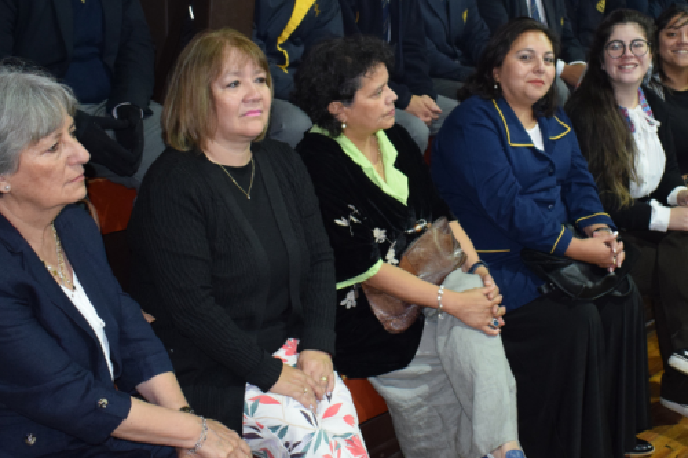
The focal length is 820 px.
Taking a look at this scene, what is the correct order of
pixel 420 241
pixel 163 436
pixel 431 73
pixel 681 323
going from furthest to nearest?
pixel 431 73
pixel 681 323
pixel 420 241
pixel 163 436

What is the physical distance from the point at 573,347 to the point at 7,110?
1.37m

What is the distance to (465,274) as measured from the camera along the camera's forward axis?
2.01 metres

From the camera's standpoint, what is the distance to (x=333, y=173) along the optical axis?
1946 millimetres

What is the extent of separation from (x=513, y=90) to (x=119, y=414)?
52.8 inches

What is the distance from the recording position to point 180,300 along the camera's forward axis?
164cm

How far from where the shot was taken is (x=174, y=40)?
97.5 inches

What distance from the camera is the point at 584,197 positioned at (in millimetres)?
2342

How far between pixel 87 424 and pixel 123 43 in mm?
1263

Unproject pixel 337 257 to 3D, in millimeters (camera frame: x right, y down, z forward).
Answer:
(-12, 66, 1944)

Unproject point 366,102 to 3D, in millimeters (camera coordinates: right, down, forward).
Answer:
(55, -301, 1935)

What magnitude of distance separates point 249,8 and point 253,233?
2.86 feet

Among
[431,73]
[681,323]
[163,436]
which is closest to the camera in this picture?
[163,436]

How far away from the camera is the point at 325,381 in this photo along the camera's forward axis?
173cm

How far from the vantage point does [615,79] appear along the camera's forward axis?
2504 mm

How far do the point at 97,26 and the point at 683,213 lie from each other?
1.76 meters

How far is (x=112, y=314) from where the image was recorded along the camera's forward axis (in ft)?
5.05

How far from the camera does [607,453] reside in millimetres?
2107

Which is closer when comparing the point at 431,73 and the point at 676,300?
the point at 676,300

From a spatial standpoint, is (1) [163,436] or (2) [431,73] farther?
(2) [431,73]

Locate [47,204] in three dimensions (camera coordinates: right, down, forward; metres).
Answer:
(-0.48, -0.04, 1.41)

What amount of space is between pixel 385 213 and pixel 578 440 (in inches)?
29.7
